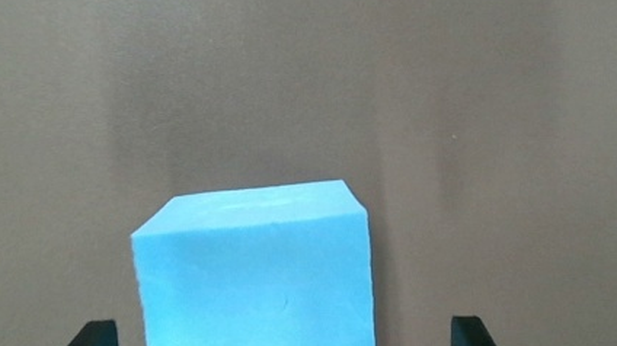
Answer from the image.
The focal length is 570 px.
The lateral move that lines the hand up with the light blue block at pixel (256, 330) is 0.2 inches left.
